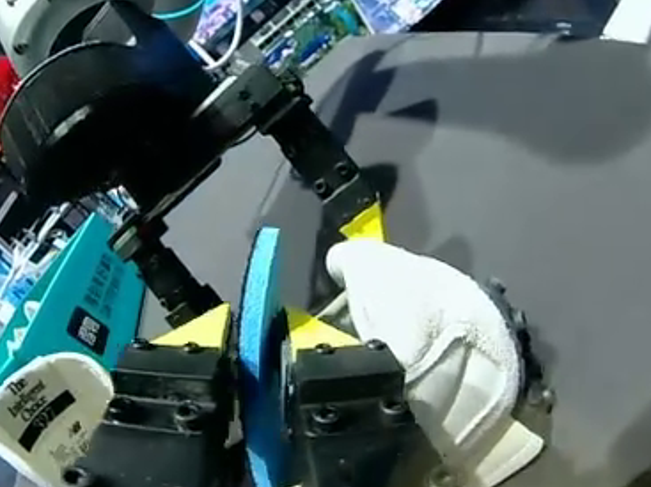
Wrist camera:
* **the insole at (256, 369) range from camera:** 10 cm
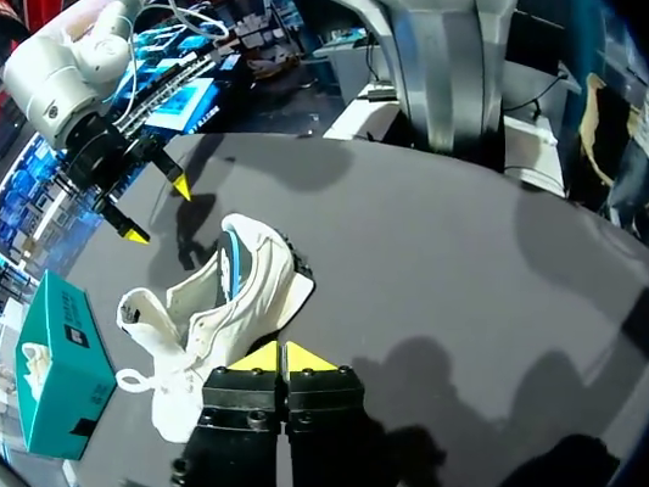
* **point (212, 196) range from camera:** 49 cm
